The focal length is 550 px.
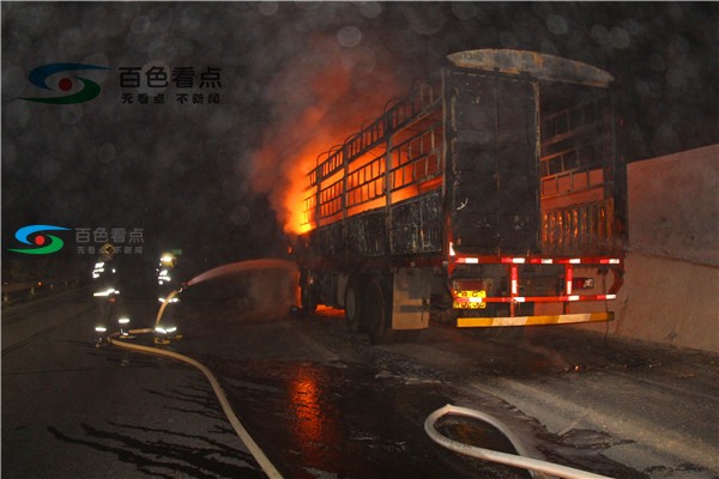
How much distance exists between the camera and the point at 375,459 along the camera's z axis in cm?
384

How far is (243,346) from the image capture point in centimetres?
855

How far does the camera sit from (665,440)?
4148 mm

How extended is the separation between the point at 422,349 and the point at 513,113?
145 inches

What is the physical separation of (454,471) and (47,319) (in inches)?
495

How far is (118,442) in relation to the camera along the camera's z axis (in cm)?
419

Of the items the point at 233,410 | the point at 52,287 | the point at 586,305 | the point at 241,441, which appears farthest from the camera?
the point at 52,287

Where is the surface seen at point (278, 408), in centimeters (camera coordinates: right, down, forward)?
(-76, 158, 511)

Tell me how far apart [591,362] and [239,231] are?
1511 inches

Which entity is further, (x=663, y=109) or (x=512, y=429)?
(x=663, y=109)

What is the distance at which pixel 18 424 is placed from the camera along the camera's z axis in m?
4.70

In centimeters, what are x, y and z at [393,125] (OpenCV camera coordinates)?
(52, -174, 830)

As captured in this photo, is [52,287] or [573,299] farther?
[52,287]

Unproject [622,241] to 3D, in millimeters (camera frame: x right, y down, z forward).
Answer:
(3437, 23, 7145)

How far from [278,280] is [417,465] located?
42.1 feet

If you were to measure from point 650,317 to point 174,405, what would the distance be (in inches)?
264

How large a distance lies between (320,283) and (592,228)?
20.8 ft

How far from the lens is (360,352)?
8023 mm

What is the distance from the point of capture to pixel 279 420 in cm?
473

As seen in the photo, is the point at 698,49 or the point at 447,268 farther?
the point at 698,49

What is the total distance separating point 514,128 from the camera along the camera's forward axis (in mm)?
6812

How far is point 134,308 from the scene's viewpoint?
1562 cm

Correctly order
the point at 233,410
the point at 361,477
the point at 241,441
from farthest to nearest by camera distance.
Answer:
the point at 233,410
the point at 241,441
the point at 361,477
